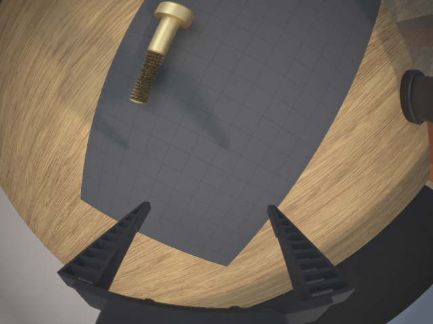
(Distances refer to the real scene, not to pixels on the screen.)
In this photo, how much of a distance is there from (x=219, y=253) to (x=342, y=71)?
0.31 metres

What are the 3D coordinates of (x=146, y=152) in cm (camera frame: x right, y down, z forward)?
(-8.3, -1.1, 20.6)

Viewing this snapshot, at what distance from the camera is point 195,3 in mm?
145

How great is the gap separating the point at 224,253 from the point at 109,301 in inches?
9.27

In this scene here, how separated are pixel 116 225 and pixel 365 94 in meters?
0.31

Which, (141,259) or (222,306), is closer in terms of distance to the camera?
(141,259)

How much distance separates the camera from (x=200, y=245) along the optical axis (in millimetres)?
255

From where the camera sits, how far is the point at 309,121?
0.19 metres

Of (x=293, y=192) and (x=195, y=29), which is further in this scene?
(x=293, y=192)

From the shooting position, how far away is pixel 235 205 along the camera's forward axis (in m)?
0.23

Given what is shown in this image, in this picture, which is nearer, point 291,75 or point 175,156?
point 291,75

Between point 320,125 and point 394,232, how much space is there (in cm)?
35.1

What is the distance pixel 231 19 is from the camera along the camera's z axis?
152mm

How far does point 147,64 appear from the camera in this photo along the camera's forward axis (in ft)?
0.48

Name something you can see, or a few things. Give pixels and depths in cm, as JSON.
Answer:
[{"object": "bolt", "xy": [160, 45], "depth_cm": 14.0}]

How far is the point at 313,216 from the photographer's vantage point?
0.24 metres

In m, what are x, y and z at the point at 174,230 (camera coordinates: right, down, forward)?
(-0.060, 0.098, 0.246)

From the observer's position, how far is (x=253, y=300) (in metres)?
0.32
